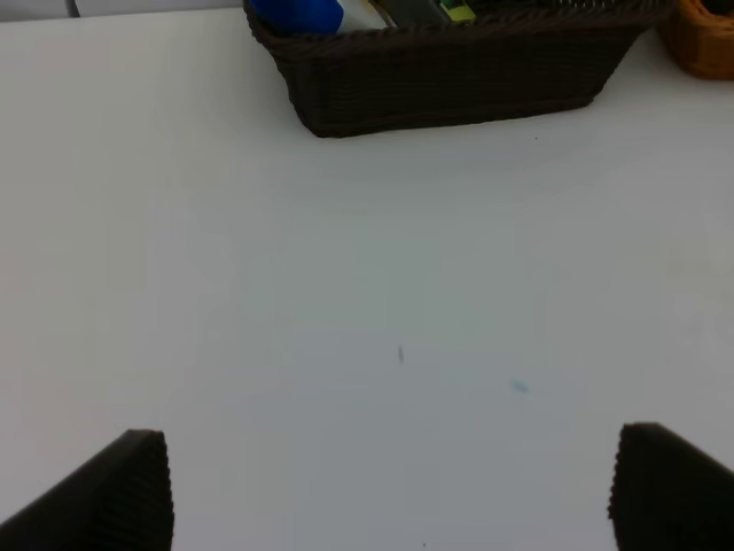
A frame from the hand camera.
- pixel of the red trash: not in this picture
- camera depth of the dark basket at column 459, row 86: 51 cm
